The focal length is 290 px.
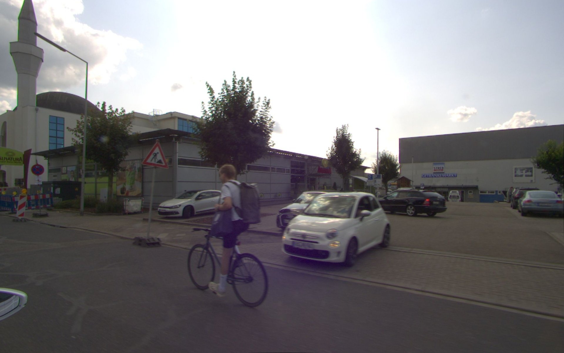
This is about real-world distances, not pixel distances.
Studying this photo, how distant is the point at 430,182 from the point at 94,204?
187 feet

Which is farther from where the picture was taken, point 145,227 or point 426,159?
point 426,159

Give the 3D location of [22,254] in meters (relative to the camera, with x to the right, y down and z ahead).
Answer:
(-5.96, 1.59, 6.61)

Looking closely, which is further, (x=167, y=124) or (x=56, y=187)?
(x=167, y=124)

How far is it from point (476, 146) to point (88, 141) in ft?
196

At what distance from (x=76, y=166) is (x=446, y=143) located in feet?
195

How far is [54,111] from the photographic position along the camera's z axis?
40.6 metres

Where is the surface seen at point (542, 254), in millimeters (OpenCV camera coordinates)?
(6382, 1700, 7066)

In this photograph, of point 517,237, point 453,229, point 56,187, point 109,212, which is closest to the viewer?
point 517,237

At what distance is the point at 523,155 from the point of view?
163 feet

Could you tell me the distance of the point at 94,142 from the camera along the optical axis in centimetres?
1769

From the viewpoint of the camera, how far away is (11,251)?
6787 millimetres

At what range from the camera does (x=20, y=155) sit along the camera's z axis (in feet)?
98.6

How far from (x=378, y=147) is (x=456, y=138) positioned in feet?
134

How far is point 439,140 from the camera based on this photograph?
56750mm

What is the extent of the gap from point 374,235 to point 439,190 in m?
57.5

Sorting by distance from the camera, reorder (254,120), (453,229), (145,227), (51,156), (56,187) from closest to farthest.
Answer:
(453,229)
(145,227)
(254,120)
(56,187)
(51,156)

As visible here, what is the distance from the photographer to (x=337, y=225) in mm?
6045

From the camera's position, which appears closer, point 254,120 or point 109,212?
point 254,120

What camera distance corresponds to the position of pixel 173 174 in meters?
20.2

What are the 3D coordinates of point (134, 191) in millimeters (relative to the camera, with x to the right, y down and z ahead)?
(-11595, 728, 22680)

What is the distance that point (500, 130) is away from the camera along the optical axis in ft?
169

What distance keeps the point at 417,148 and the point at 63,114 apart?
202 ft
